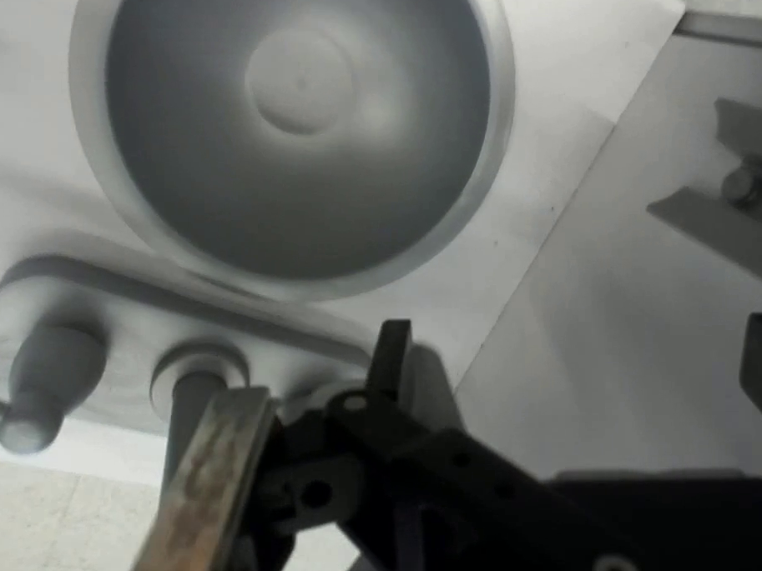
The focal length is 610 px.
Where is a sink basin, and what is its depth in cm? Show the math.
Pixel: (291, 98)
Endpoints: (79, 137), (507, 137)
Size in the image = 507 - 79 = 428 px
Physical size ≈ 16.5 cm
Distance = focal length * physical size / size in the image = 610 * 16.5 / 428 = 23.5 cm
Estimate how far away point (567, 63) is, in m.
0.274
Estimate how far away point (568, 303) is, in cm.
26.9
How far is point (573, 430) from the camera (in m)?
0.235
